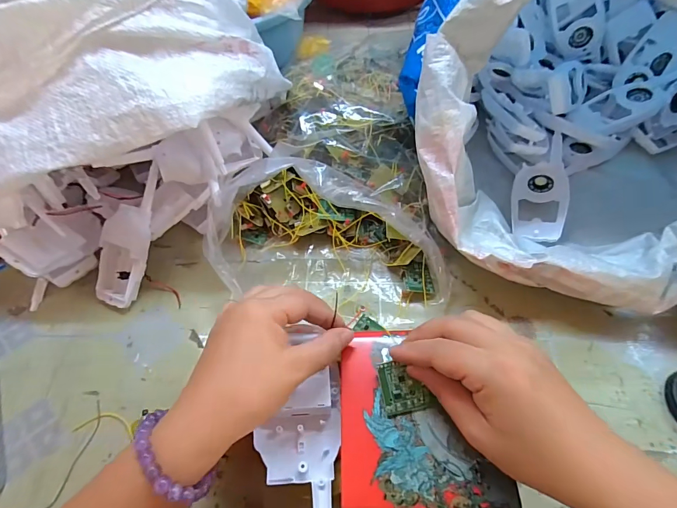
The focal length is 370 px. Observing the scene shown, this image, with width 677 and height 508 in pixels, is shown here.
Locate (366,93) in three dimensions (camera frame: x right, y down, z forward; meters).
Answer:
(0.036, -0.202, 0.465)

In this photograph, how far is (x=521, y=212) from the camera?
1.454 feet

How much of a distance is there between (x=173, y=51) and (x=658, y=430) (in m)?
0.53

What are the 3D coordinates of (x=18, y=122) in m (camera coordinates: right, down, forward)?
(-0.271, -0.111, 0.311)

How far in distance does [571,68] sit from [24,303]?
0.72 meters

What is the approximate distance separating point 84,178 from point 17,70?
12.9cm

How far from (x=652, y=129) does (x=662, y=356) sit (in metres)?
0.32

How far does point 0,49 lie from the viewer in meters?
0.29

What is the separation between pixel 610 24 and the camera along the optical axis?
0.49m

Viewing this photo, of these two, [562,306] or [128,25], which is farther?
[562,306]

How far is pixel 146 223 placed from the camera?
400mm

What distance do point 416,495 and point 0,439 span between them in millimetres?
379

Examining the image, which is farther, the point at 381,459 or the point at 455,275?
the point at 455,275

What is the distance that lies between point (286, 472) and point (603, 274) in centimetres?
31.5

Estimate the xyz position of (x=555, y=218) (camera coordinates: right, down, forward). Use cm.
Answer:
(25.2, -4.2, 42.8)

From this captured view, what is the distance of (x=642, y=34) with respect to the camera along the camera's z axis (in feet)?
1.60

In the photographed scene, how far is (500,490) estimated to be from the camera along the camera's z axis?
0.22 metres

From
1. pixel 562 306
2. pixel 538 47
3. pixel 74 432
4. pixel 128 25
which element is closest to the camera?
pixel 128 25

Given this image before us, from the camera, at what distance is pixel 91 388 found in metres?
0.36

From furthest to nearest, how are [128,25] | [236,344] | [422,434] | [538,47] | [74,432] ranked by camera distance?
[538,47] → [74,432] → [128,25] → [422,434] → [236,344]

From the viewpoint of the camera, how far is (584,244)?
0.42m

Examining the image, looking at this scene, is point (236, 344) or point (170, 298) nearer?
point (236, 344)

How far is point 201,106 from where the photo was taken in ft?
1.04
